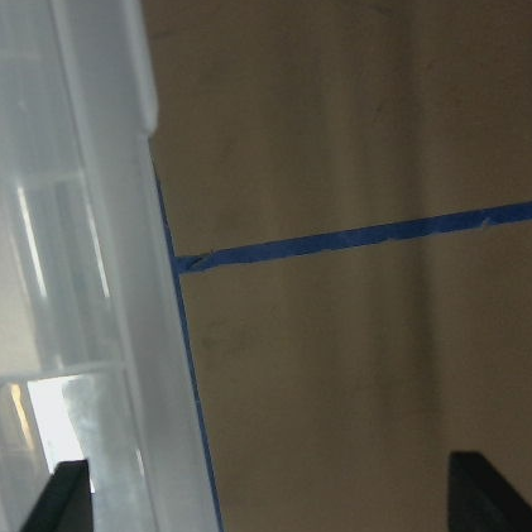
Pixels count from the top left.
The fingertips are 17.8 cm off the tabletop.
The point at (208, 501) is 0.0 cm above the tabletop.
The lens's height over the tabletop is 31.8 cm.
